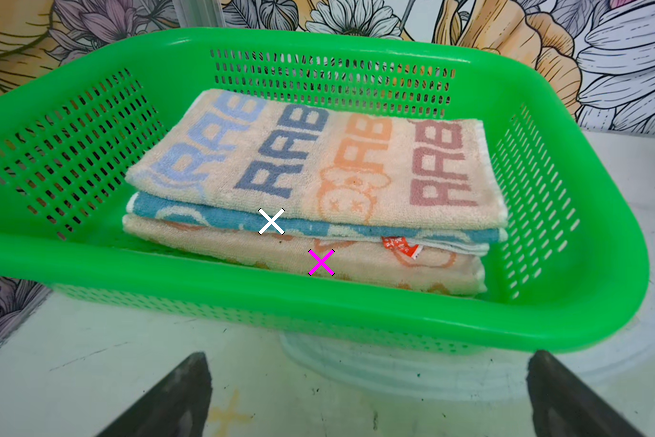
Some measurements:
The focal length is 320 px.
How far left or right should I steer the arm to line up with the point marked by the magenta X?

Left: 0.031 m.

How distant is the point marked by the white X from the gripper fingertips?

0.146 m.

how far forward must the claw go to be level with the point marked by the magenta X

0.112 m.

